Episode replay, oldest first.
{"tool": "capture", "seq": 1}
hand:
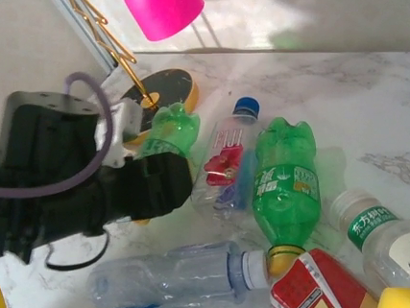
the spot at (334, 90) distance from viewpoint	473 millimetres.
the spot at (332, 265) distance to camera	275 millimetres.
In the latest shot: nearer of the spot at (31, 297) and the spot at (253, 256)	The spot at (253, 256).
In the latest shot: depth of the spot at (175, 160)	383 millimetres.
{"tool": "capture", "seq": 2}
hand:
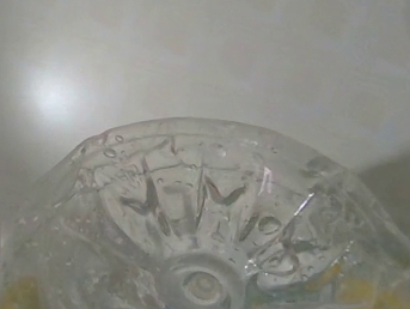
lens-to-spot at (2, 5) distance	307 millimetres.
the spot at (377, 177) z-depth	343 millimetres.
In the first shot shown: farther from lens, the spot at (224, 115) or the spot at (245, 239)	The spot at (224, 115).
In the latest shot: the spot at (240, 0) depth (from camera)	296 millimetres.
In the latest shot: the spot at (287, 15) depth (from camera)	298 millimetres.
